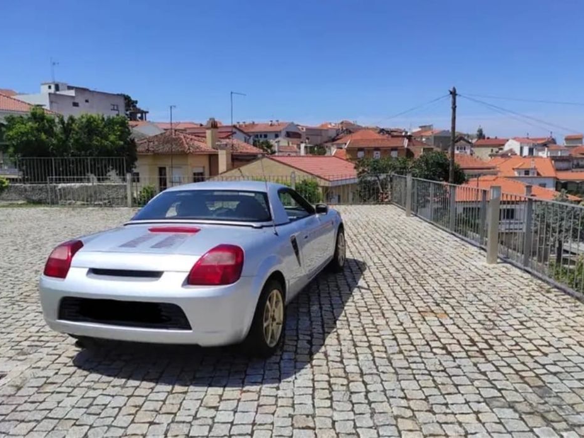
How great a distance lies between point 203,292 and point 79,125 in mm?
24211

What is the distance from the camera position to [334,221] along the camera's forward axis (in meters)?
6.54

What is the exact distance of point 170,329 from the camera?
3.43 metres

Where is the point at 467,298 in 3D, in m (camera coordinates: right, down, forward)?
(2.12, 0.96, 5.73)

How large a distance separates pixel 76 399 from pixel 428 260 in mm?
5901

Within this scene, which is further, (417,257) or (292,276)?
(417,257)

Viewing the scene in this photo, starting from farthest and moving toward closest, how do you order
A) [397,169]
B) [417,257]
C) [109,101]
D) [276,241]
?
[109,101]
[397,169]
[417,257]
[276,241]

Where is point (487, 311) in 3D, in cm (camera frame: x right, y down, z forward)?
(216, 101, 525)

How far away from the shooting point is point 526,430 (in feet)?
9.53

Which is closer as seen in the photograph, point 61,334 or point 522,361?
point 522,361

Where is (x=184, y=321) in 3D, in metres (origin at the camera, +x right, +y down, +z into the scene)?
(-0.76, 0.72, 3.40)

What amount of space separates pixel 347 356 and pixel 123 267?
6.44 ft

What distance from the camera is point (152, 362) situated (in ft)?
13.0

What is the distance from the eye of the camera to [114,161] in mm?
20147

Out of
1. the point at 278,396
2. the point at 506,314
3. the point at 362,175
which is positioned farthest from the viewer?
the point at 362,175

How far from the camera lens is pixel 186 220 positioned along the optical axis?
4.57m

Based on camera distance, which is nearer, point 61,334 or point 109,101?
point 61,334

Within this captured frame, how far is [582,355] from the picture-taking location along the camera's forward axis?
4.01 metres

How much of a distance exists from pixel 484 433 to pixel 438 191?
356 inches

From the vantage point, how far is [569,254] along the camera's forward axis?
582cm

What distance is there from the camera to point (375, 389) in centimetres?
345

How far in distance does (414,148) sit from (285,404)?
7735 centimetres

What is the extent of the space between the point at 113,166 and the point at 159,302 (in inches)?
696
